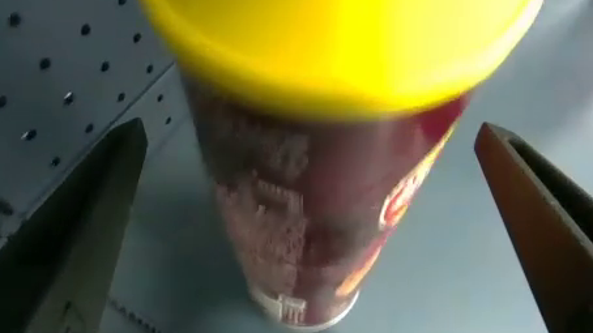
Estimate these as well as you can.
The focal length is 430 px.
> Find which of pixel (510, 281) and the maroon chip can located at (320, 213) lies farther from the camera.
pixel (510, 281)
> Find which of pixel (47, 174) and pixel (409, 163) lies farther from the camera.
pixel (47, 174)
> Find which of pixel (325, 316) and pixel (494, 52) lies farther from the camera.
pixel (325, 316)
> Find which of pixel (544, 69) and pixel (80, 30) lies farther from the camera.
pixel (544, 69)
